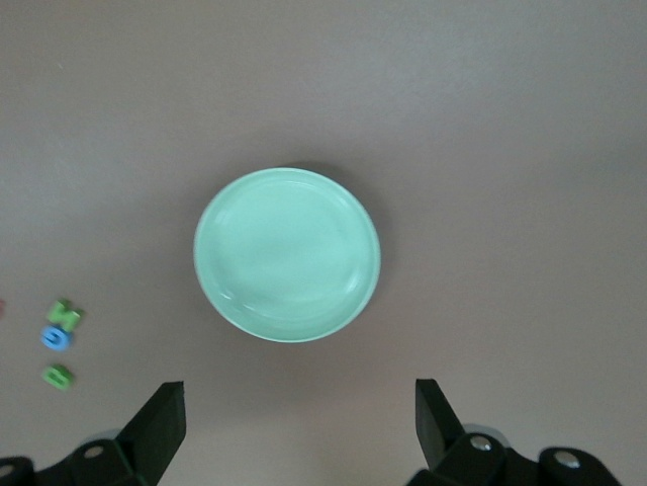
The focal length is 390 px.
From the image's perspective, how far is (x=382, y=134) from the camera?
40.2 centimetres

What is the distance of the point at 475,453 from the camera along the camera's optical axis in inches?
3.92

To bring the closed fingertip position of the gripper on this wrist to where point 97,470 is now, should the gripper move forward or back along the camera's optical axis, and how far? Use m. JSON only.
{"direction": "back", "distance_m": 0.067}

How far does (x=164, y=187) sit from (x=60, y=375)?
11.61 inches

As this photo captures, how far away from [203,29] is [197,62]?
0.03 meters

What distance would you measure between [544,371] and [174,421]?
474 mm

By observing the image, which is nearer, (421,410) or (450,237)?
(421,410)

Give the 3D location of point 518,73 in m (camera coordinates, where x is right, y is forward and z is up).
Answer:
(0.188, 0.379, 0.167)

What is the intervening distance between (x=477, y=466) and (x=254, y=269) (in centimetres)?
37.4

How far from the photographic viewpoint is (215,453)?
53.7 centimetres

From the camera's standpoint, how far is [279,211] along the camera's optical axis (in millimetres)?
427

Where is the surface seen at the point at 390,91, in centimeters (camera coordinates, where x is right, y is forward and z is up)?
(6.5, 38.9, 15.2)

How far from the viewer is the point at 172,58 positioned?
38.9cm

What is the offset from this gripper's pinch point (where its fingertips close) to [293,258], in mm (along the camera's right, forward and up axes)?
(-25, 280, 44)

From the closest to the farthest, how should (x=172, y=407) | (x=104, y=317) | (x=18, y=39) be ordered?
(x=172, y=407)
(x=18, y=39)
(x=104, y=317)

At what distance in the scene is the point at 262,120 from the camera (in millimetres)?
403

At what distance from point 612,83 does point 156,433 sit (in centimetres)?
47.1

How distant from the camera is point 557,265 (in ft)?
1.43

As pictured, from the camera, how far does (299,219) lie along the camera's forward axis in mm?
429

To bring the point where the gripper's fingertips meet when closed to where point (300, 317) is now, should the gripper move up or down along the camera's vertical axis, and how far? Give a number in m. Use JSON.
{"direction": "down", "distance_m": 0.025}

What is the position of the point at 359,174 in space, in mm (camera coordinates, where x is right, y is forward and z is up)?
(36, 415, 74)

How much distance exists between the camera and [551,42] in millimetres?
369

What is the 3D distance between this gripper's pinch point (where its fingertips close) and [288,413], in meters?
0.39

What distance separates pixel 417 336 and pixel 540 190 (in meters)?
0.21

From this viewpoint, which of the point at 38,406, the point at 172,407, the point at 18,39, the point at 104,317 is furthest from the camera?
the point at 38,406

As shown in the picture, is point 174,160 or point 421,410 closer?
point 421,410

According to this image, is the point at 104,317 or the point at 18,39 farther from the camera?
the point at 104,317
